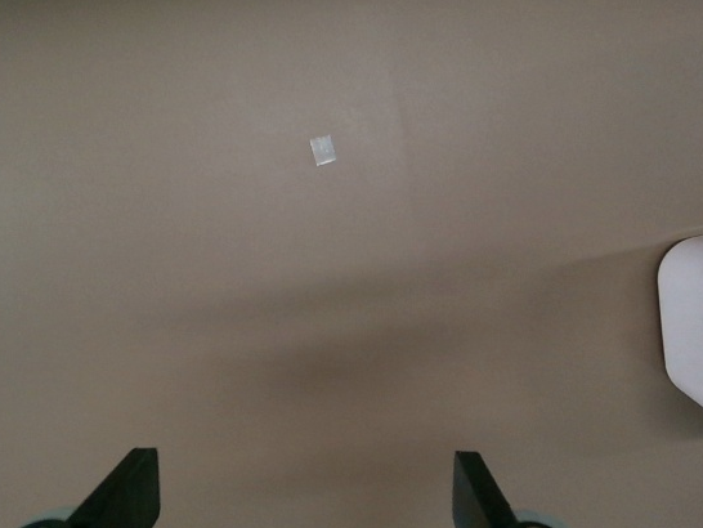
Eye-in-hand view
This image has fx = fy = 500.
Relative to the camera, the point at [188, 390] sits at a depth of 61.1 centimeters.
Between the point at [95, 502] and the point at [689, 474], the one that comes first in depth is the point at [95, 502].
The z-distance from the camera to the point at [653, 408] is 62.3 centimeters.
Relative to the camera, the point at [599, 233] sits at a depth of 58.5 centimeters.
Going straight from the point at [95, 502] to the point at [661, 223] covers 64.0 centimeters.
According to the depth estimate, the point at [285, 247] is 58.3 centimeters from the camera.
